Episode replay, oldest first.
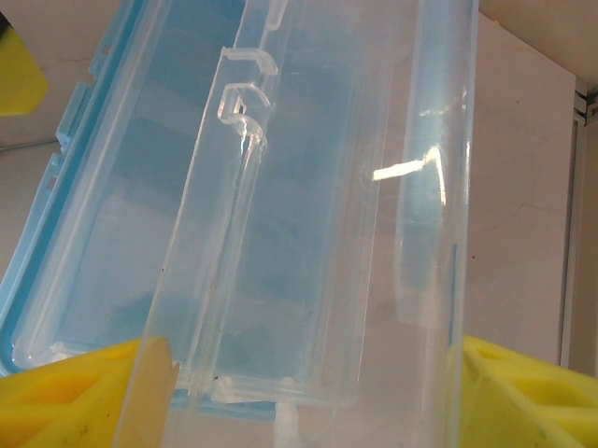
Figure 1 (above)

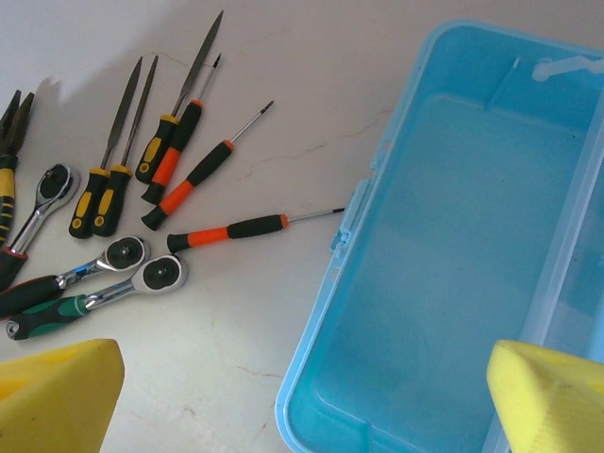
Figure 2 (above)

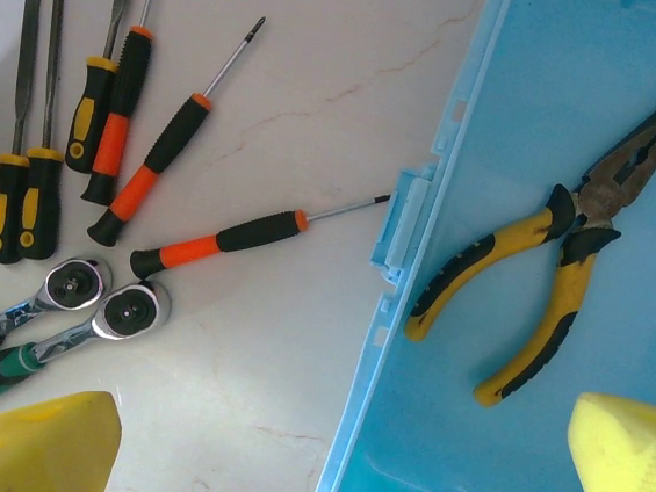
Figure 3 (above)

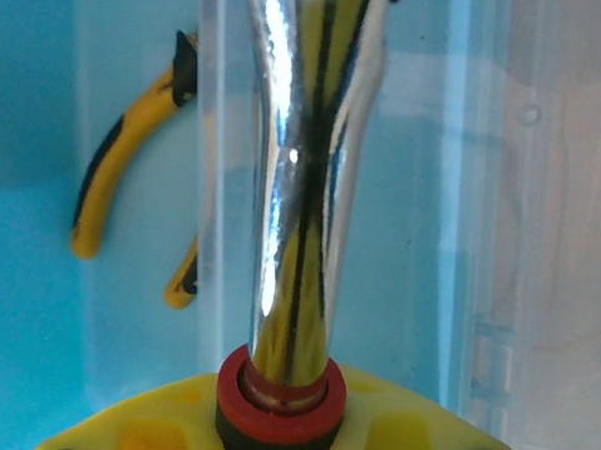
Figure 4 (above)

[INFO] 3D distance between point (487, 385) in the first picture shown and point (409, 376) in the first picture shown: 244 millimetres.
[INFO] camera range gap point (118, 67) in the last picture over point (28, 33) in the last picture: 33 millimetres.
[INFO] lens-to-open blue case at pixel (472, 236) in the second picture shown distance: 260 millimetres.
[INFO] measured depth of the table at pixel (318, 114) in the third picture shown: 229 millimetres.
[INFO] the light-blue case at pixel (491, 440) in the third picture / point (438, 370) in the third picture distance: 42 millimetres.
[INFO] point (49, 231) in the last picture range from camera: 170 millimetres.
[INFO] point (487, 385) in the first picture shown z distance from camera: 68 millimetres.
